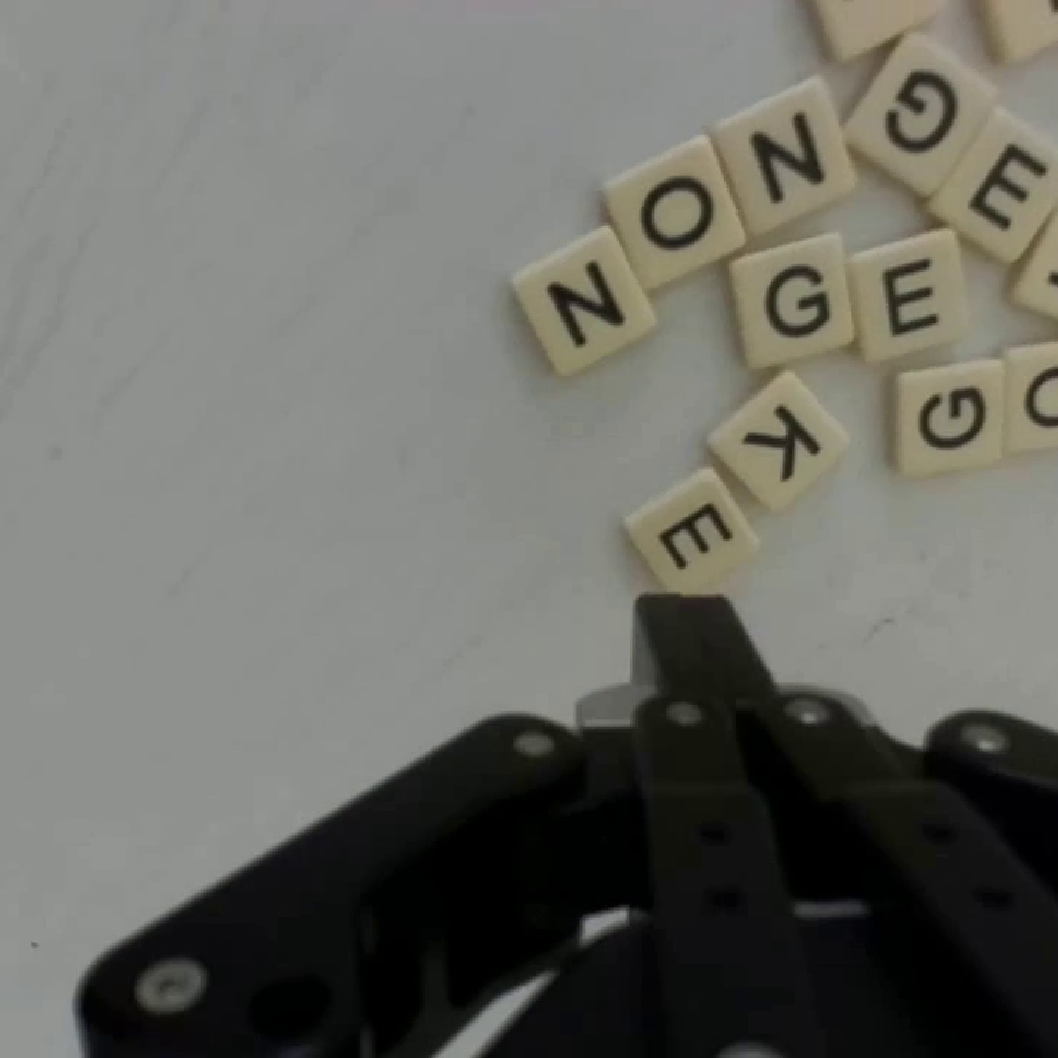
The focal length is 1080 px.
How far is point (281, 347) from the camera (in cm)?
18.2
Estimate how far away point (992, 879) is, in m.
0.092
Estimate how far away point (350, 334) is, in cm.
18.2
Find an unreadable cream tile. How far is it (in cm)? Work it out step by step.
Location: (584, 303)
Edge pixels: (558, 251), (611, 353)
Apparent size = sqrt((611 - 558)**2 + (353 - 251)**2) = 115 px
Real size ~ 1.9 cm
Distance = focal length * real size / apparent size = 1080 * 1.9 / 115 = 17.8 cm
